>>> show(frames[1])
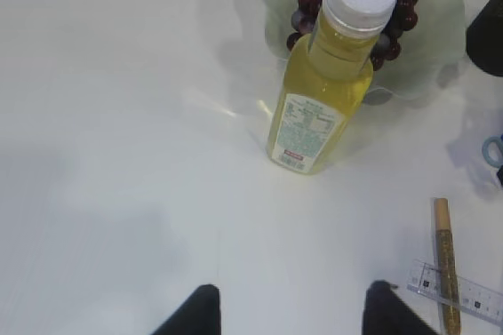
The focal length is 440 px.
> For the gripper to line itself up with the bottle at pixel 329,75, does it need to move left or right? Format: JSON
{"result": "right"}
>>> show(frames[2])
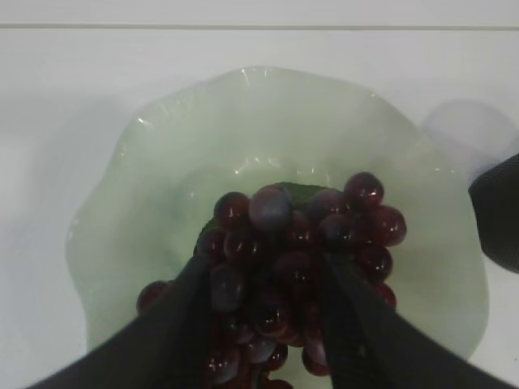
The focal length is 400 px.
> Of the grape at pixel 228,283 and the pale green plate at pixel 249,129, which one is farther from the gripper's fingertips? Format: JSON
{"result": "pale green plate"}
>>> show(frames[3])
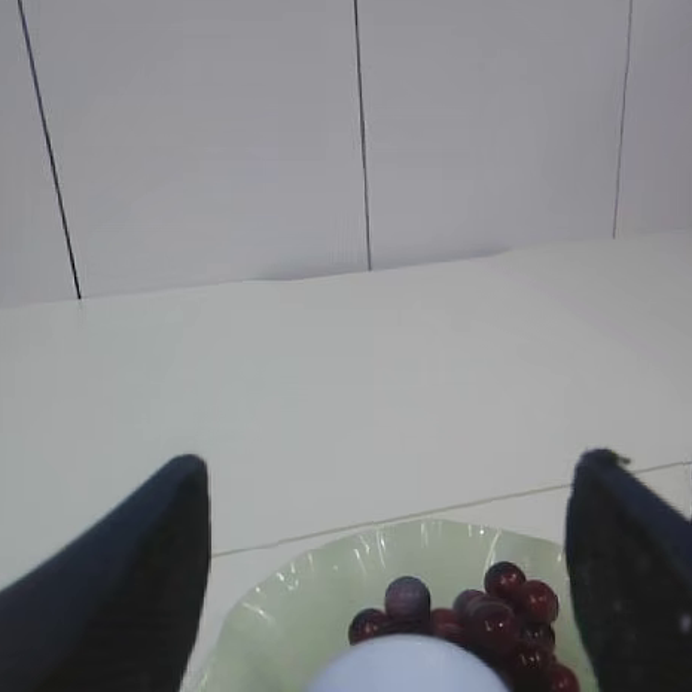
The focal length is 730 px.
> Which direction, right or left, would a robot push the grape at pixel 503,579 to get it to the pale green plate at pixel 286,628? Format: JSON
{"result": "left"}
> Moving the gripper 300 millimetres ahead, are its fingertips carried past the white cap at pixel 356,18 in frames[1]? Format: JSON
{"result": true}
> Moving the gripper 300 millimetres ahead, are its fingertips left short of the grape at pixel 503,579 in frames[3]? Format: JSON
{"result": false}
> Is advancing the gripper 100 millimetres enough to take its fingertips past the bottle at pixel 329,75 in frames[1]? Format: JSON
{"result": false}
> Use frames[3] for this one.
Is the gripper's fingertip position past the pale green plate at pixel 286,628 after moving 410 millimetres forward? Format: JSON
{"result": true}
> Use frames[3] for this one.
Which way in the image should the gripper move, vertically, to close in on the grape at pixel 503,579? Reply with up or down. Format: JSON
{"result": "down"}
